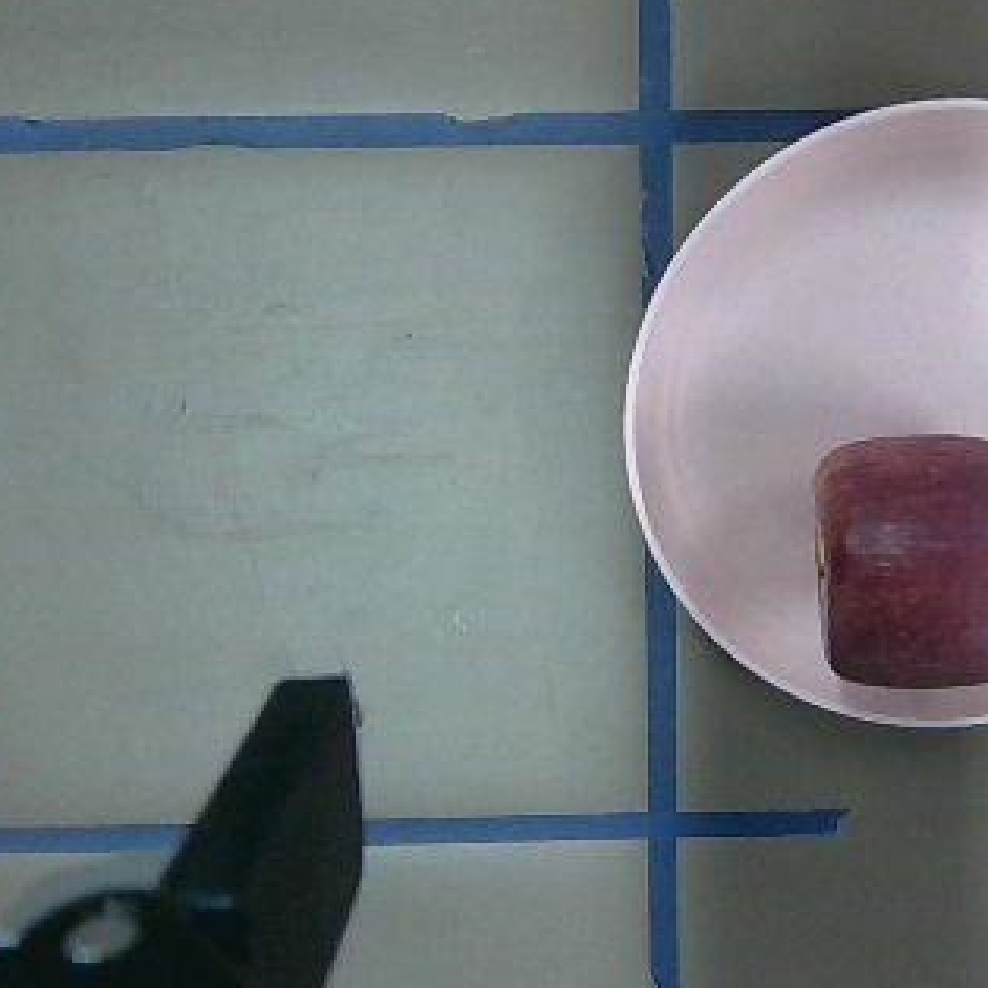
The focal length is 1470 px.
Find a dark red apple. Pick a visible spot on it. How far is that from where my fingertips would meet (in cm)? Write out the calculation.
Where the fingertips would meet: pixel (795, 710), depth: about 15.9 cm
Dark red apple: pixel (932, 523), depth: about 40.2 cm
Forward = object depth - fingertip depth = 40.2 - 15.9 = 24.3 cm
Right of the fingertips: about 5.5 cm
Down from the fingertips: about 0.8 cm
Total distance = sqrt(forward^2 + right^2 + down^2) = sqrt(24.3^2 + 5.5^2 + 0.8^2) = 24.9 cm
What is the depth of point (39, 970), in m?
0.10
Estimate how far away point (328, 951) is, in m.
0.14
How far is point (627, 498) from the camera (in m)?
0.48
